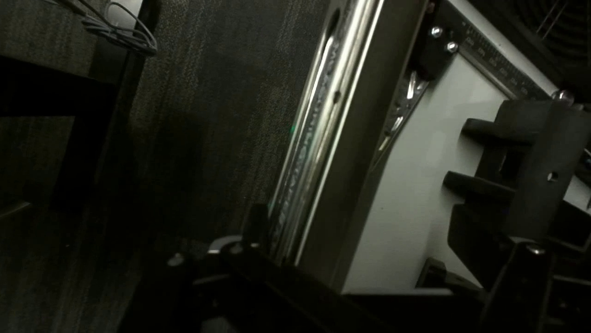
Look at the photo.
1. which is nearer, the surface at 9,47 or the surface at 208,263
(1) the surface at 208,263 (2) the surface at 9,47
(1) the surface at 208,263
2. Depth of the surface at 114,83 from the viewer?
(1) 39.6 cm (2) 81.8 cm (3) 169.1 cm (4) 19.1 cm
(2) 81.8 cm
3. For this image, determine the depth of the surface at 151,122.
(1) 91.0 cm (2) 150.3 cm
(1) 91.0 cm
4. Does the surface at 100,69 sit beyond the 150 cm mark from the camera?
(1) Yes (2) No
(2) No
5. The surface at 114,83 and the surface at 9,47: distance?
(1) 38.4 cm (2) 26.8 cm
(2) 26.8 cm
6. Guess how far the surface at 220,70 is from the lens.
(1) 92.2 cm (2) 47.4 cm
(1) 92.2 cm
